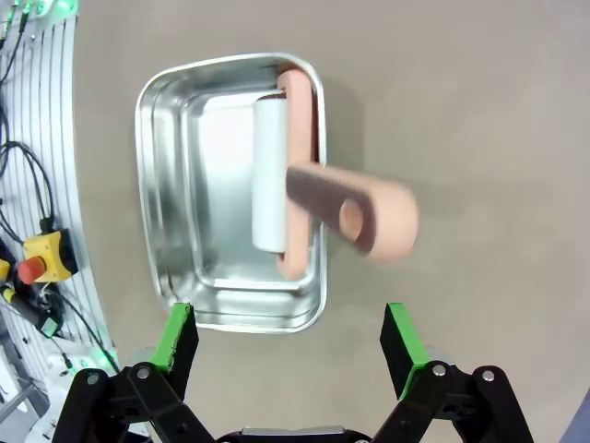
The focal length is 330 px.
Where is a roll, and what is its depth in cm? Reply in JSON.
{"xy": [269, 156], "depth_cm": 20.8}
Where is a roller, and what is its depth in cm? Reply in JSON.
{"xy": [371, 211], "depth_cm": 9.6}
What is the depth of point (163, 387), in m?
0.083
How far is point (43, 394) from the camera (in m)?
0.639
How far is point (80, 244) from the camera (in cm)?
47.8
